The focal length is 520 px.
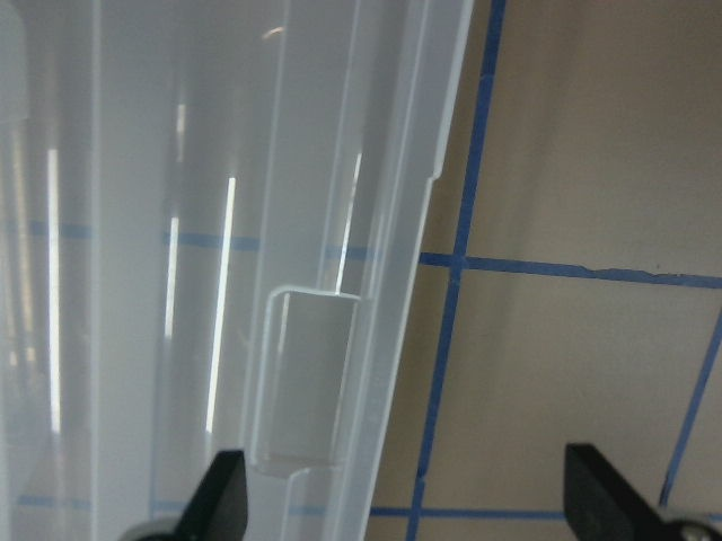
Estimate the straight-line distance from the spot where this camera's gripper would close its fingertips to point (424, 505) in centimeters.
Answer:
35.7

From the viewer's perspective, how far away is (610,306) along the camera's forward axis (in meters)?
0.432

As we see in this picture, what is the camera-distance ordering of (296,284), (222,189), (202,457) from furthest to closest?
1. (202,457)
2. (296,284)
3. (222,189)

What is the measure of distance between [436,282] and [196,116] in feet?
0.700

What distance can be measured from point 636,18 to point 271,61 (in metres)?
0.257

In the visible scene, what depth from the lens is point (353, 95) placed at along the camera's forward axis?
0.364 meters

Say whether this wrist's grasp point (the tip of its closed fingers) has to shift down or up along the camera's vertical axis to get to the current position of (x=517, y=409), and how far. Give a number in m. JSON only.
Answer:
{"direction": "down", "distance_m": 0.065}

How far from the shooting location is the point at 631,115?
38.6 centimetres

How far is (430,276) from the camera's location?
1.344 feet

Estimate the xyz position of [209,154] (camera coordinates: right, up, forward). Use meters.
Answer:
(-0.111, 0.079, 0.367)

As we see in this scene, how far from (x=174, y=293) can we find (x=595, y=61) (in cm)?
35.2

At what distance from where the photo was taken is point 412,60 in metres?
0.360

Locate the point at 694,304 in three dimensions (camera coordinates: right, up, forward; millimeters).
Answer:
(276, -32, 439)

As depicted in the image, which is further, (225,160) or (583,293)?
(583,293)

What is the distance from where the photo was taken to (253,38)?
13.65 inches

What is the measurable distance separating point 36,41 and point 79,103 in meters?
0.044

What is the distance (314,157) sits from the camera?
1.226 feet

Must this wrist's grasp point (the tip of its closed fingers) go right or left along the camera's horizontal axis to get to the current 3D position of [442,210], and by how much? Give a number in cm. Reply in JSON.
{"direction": "right", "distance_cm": 4.6}

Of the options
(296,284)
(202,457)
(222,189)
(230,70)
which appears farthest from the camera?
(202,457)

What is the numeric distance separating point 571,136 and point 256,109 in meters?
0.230

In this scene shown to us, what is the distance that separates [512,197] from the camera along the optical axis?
0.396 meters

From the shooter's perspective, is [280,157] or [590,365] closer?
[280,157]

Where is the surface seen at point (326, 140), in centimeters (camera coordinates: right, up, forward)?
(-2.9, 9.0, 37.1)

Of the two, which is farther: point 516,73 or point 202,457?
point 202,457

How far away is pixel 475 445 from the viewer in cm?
46.1

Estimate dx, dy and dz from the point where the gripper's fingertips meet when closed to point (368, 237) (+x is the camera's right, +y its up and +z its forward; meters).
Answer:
(-0.010, 0.083, 0.236)

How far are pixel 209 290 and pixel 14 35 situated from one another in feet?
0.682
